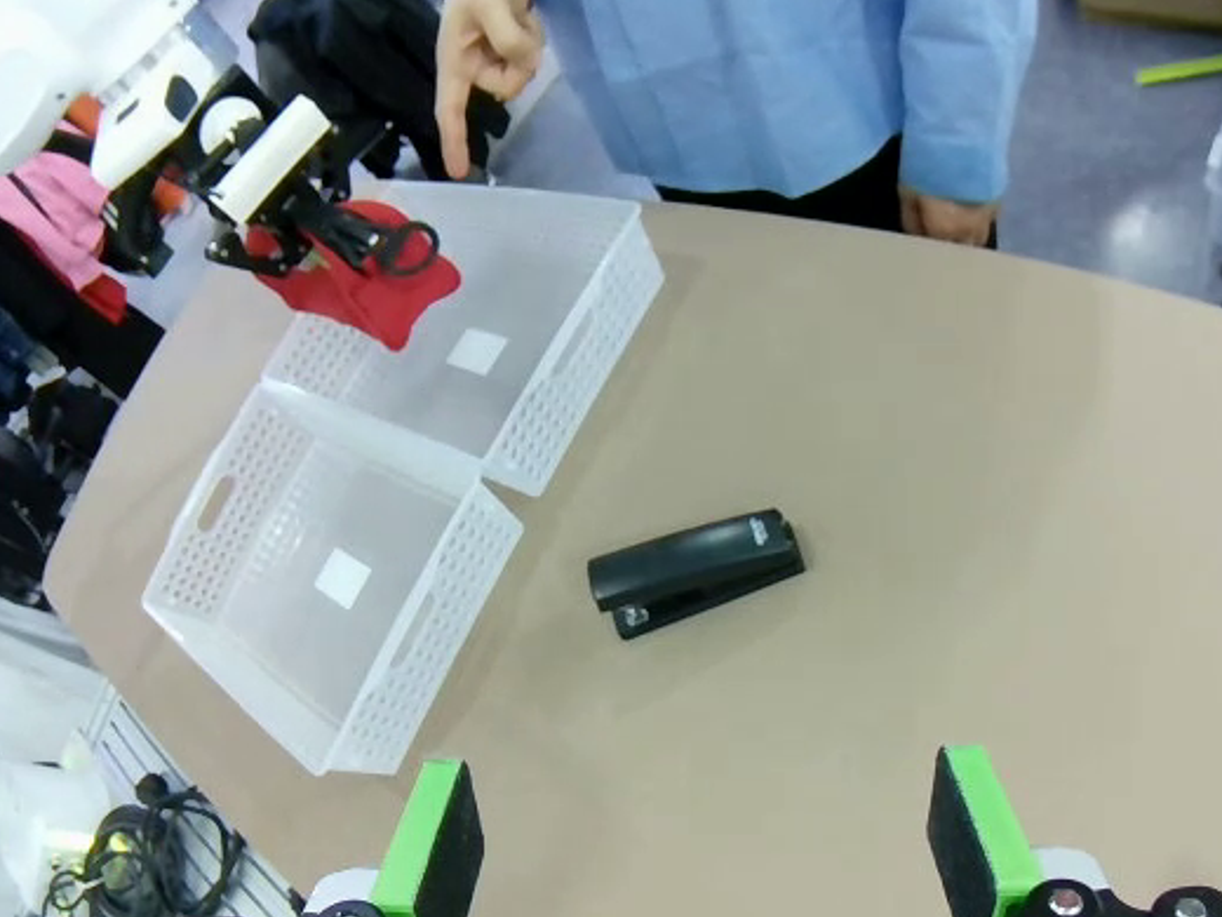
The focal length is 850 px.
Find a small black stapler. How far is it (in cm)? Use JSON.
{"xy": [656, 584], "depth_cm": 46.4}
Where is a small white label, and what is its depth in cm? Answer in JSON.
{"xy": [344, 574], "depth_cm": 61.9}
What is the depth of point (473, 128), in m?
2.12
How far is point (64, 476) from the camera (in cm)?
281.7
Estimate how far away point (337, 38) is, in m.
1.77
